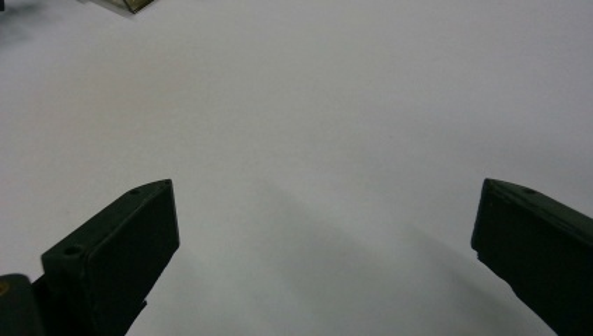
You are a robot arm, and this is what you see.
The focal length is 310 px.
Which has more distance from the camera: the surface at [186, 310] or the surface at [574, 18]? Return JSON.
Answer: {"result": "surface at [574, 18]"}
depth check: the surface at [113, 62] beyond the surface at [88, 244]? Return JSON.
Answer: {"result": true}
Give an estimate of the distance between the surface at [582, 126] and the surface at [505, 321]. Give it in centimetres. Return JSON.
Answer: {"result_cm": 9.9}
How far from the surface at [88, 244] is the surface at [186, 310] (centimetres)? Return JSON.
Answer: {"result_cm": 7.4}
